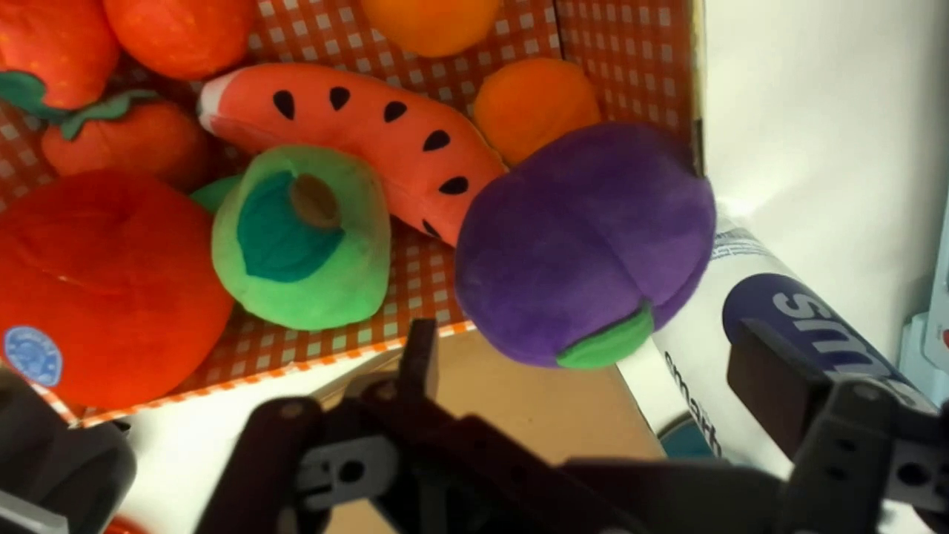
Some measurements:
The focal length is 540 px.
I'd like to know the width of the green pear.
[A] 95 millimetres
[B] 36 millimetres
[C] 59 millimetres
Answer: C
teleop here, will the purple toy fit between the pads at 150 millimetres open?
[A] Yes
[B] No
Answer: A
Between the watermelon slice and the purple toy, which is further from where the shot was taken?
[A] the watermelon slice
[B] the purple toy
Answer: A
